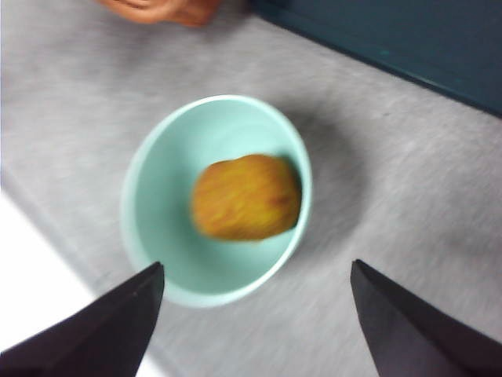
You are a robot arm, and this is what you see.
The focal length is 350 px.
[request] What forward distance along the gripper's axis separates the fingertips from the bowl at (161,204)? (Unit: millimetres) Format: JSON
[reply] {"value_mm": 112}
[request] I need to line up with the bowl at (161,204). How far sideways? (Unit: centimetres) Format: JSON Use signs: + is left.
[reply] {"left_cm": 6.5}
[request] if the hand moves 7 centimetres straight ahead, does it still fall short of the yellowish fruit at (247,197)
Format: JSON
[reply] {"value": true}
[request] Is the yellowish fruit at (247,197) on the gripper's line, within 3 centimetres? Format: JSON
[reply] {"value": true}
